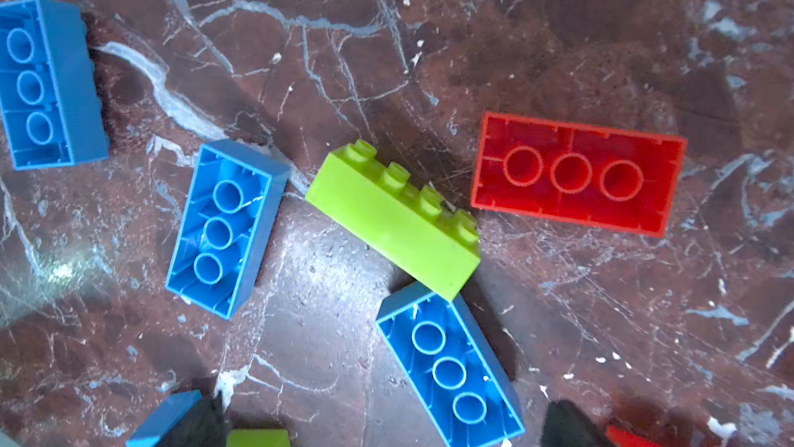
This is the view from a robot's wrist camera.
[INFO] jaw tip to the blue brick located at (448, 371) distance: 83 mm
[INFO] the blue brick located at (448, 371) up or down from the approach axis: down
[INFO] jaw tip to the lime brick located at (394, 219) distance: 66 mm
